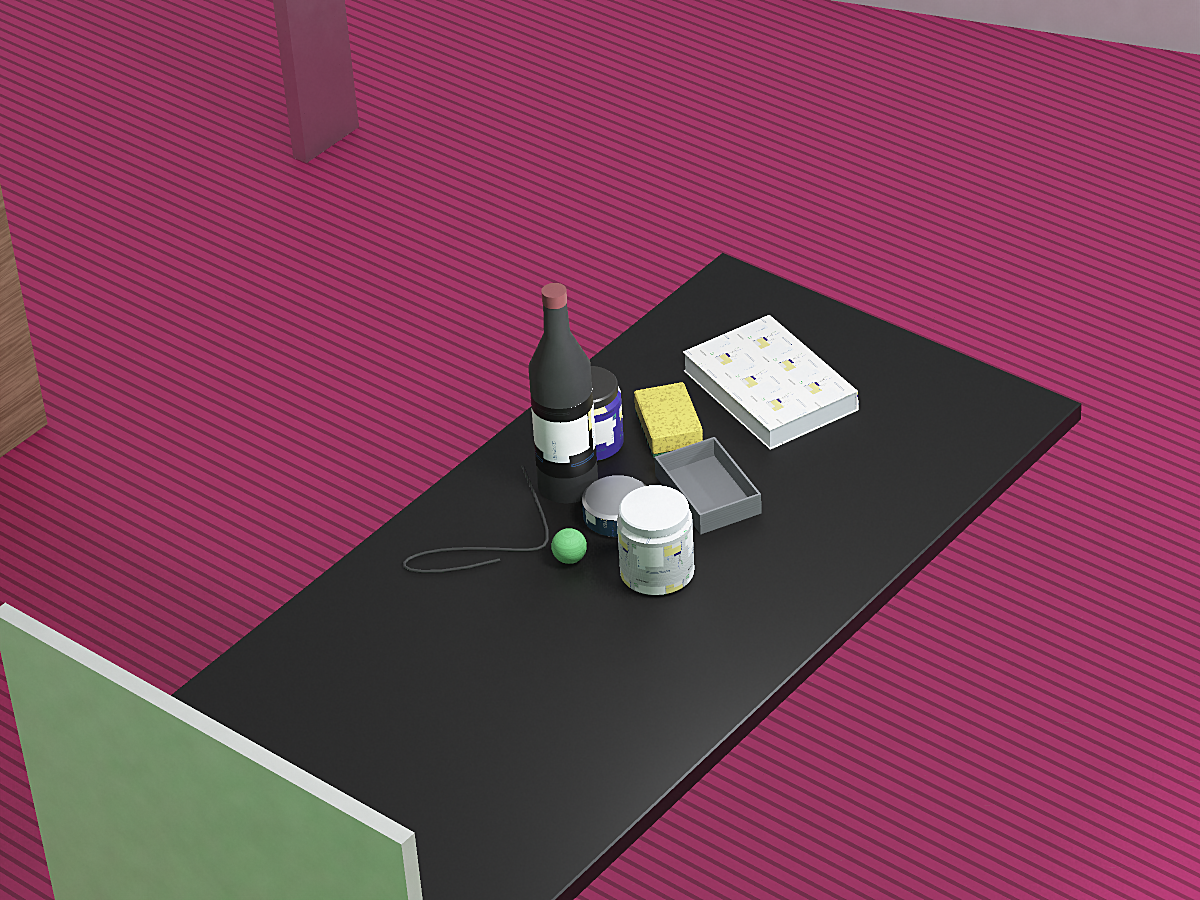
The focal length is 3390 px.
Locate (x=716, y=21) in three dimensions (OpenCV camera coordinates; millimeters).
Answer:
(233, -856, 6782)

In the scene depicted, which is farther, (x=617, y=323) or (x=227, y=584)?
(x=617, y=323)

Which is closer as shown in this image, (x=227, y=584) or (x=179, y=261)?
(x=227, y=584)

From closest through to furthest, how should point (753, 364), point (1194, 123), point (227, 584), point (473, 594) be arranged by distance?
point (473, 594), point (753, 364), point (227, 584), point (1194, 123)

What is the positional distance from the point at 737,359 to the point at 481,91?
2.369m

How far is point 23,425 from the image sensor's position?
19.120 feet

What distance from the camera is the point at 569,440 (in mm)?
4149

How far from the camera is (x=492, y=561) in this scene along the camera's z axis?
162.55 inches

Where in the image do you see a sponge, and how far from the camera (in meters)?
(667, 418), 4.277 meters

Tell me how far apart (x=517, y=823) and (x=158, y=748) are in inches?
16.98

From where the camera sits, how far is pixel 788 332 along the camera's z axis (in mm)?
4407

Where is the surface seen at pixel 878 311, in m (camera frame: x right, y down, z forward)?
(0.493, -0.245, 6.012)

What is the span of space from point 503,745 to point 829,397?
2.311 feet

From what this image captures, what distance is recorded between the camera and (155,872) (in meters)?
3.762

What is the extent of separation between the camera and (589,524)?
4.161 meters

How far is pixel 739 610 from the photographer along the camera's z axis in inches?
159.14

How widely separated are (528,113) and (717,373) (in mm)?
2297

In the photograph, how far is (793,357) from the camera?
4.366 meters

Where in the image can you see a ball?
[569,546]
